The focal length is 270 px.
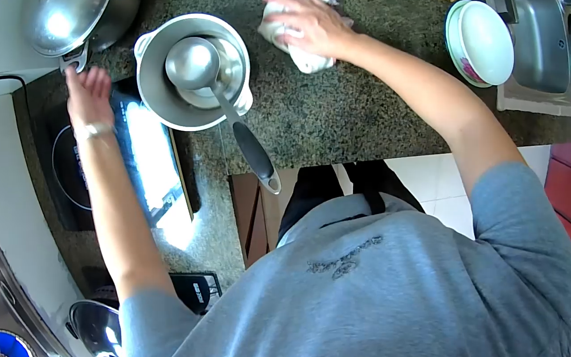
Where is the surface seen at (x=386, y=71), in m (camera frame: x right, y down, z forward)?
(0.142, -0.146, 0.339)

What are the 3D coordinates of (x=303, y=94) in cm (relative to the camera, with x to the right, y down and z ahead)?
(3.4, -14.9, 47.3)

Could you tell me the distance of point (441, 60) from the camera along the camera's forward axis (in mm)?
447

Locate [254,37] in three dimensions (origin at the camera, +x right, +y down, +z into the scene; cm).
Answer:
(-4.9, -25.1, 43.5)

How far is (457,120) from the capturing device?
274 millimetres

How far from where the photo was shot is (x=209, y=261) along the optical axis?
597 mm

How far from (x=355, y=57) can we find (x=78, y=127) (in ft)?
1.32

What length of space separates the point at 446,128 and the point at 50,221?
0.94m

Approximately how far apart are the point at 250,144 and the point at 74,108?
0.837 ft

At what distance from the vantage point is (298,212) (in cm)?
64.8

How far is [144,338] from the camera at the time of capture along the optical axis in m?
0.21

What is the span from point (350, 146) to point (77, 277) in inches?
33.62

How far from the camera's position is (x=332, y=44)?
36.9cm

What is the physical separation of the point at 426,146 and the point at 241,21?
433 millimetres

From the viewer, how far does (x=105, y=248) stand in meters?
0.31

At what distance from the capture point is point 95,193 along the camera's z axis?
0.989 feet

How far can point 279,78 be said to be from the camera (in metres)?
0.46

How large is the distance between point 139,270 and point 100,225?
0.09 meters
